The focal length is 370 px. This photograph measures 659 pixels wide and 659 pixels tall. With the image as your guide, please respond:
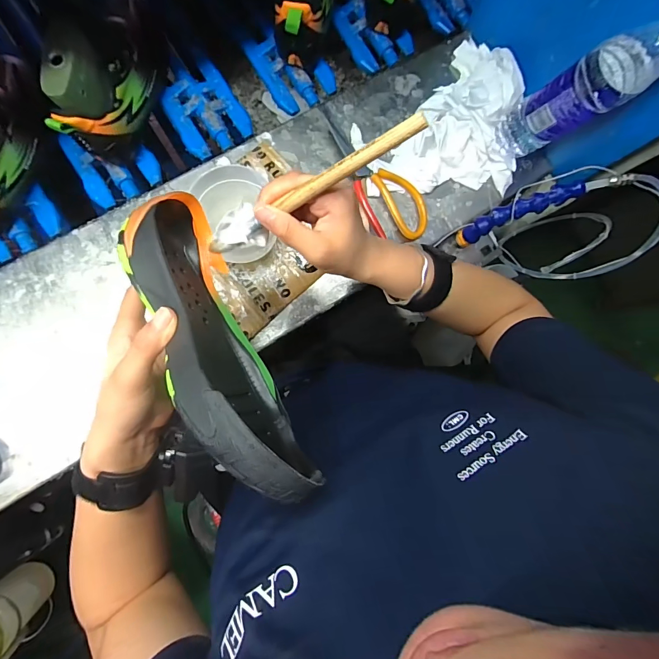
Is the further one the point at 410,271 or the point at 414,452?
the point at 410,271

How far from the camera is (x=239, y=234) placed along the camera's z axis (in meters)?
0.292

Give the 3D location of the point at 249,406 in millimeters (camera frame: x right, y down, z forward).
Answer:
(-60, 58, 275)

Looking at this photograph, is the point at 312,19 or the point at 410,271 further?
the point at 312,19

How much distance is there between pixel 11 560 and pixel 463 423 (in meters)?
0.640

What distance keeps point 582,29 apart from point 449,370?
80.6 centimetres

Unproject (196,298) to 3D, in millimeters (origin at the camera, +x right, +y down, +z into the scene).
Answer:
(-105, -24, 291)

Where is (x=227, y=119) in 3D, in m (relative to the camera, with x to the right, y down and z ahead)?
(-0.143, -0.294, 0.516)

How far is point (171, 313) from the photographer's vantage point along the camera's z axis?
234mm

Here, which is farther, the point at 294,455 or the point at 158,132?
the point at 158,132

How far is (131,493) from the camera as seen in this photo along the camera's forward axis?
276 mm

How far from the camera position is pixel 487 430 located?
23.6 cm

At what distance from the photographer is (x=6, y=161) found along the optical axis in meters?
0.428

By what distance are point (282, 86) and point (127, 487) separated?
527 mm

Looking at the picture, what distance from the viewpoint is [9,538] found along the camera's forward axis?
1.661ft

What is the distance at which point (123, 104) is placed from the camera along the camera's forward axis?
0.432 meters

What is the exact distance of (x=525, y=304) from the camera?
36.6cm

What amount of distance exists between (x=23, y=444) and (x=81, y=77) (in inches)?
16.04

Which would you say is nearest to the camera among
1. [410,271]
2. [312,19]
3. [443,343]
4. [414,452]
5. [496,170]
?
[414,452]

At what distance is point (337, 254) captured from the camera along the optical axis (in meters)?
0.282

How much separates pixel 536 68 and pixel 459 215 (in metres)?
0.203

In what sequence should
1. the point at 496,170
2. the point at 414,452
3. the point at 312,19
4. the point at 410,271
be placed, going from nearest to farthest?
the point at 414,452 → the point at 410,271 → the point at 312,19 → the point at 496,170
